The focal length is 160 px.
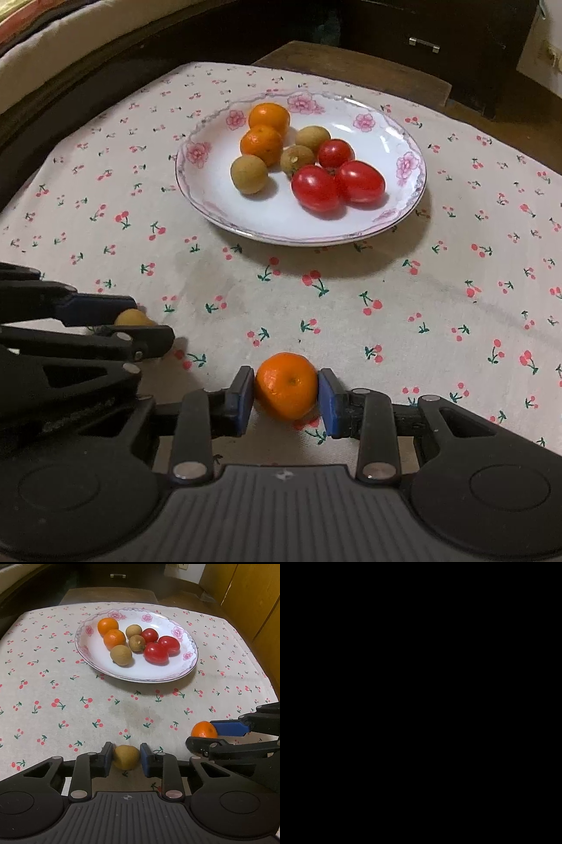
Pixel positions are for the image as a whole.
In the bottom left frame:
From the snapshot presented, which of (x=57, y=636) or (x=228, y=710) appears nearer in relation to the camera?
(x=228, y=710)

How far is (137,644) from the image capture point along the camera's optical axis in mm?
226

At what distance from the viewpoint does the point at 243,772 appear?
0.296 feet

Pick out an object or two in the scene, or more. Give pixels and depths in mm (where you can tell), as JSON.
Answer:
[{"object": "cherry-print cloth", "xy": [42, 693], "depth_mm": 184}, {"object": "white flowered plate", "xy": [128, 674]}, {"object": "small brown fruit", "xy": [126, 760], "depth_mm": 139}]

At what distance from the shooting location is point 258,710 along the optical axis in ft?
0.491

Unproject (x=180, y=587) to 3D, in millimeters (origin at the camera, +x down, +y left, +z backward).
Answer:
(-1040, -381, -1128)

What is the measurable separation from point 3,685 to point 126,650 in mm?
190

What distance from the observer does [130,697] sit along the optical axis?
0.674 feet

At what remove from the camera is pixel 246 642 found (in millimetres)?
745

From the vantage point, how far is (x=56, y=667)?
0.209 meters

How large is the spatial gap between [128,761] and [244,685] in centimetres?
26.1

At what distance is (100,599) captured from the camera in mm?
360

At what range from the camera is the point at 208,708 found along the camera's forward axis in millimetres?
220

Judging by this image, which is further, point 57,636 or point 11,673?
point 57,636

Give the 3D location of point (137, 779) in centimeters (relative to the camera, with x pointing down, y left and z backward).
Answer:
(8.0, 0.2, -15.8)

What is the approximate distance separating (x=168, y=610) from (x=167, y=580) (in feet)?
3.678

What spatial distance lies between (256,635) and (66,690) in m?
0.950

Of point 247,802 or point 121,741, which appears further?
point 121,741
